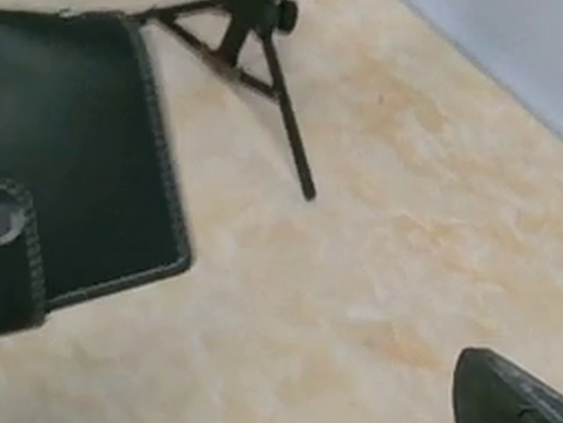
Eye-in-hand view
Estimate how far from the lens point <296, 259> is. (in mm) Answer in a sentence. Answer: From the look of it, point <296, 259> is 547 mm from the camera.
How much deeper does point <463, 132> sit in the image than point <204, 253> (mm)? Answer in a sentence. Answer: The additional distance from the camera to point <463, 132>, beyond point <204, 253>, is 146 mm.
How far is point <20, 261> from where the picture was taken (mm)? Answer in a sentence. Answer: In this image, the depth of point <20, 261> is roughly 237 mm.
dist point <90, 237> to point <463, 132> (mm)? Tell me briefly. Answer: distance from point <90, 237> to point <463, 132> is roughly 465 mm
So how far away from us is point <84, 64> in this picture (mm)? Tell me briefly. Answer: The camera's distance to point <84, 64> comes out to 250 mm.
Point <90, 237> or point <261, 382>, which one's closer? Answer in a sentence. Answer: Measured from the camera, the closer of point <261, 382> and point <90, 237> is point <90, 237>.
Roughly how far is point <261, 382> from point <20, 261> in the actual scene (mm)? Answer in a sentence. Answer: Measured in 3D, the distance from point <261, 382> to point <20, 261> is 270 mm.
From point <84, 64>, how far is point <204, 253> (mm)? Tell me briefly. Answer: The distance of point <84, 64> from point <204, 253> is about 283 mm.
